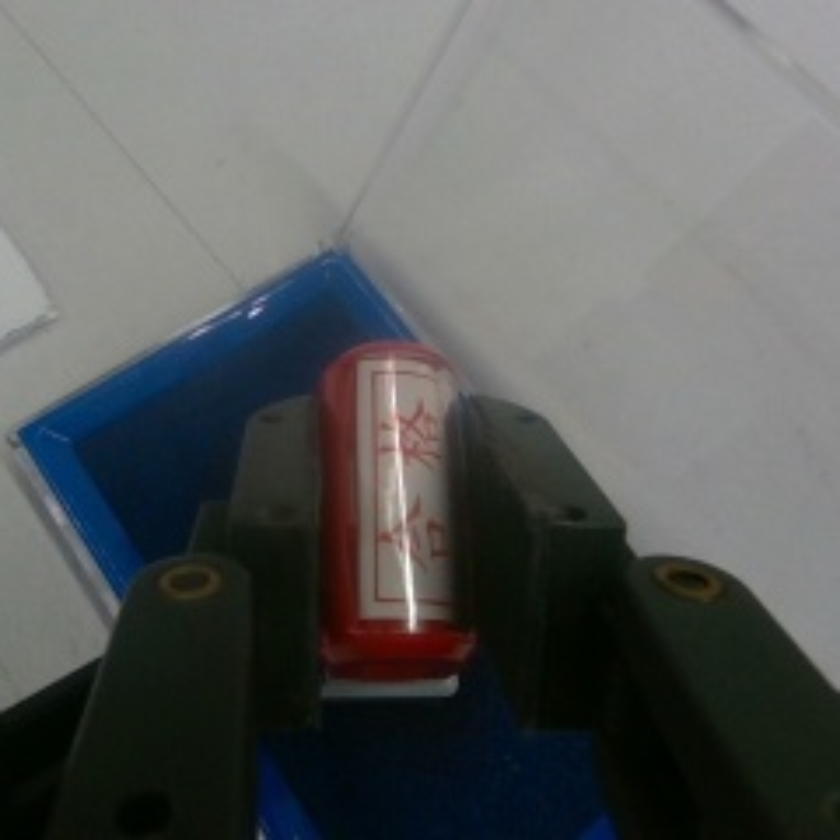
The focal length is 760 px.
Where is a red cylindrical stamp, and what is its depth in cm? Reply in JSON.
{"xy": [393, 638], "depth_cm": 8.5}
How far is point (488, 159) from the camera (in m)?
0.209
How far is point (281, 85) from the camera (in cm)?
21.5
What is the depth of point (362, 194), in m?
0.203
